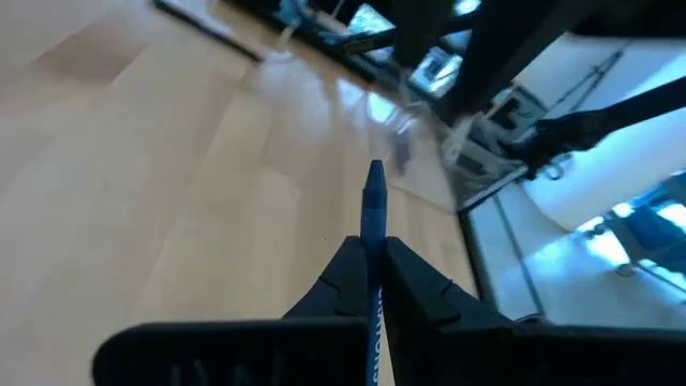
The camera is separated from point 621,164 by 278.4 cm.
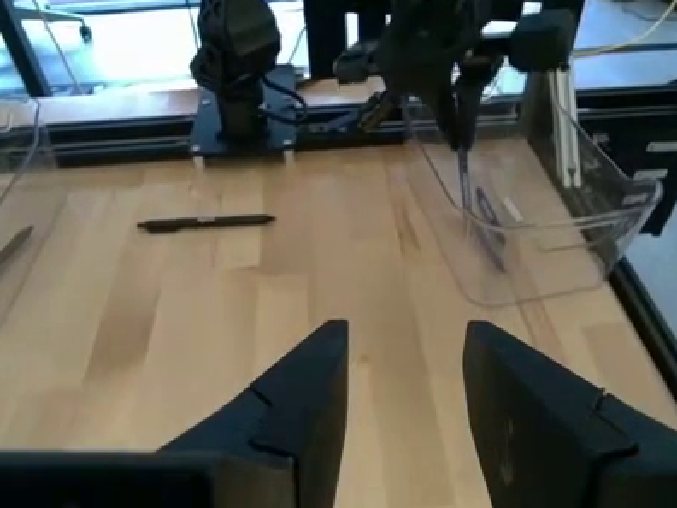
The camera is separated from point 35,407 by 44.8 cm.
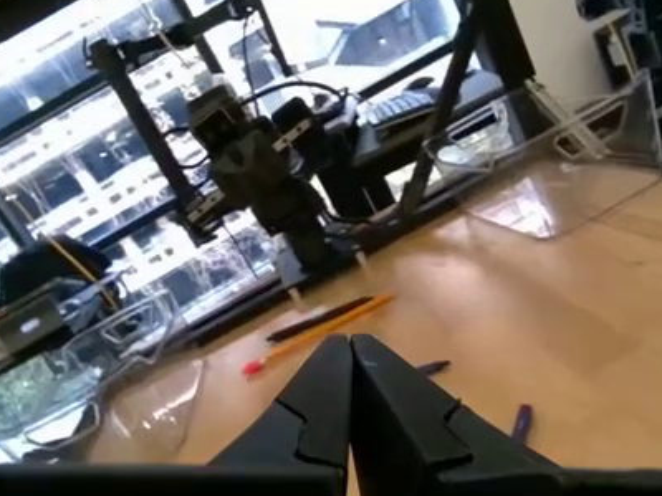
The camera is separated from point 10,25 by 283.1 cm.
